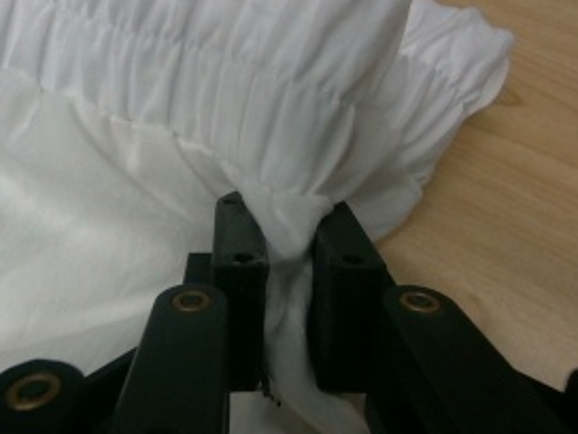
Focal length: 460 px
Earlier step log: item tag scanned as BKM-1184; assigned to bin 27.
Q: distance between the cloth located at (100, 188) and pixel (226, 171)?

1.1 in.

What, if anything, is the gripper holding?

A fold of white fabric.

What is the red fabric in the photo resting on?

The fabric is white; it rests on a wood-grain surface.

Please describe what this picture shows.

A black robotic gripper pinches a gathered white fabric item that lies on a light wood-grain surface.

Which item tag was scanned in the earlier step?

BKM-1184

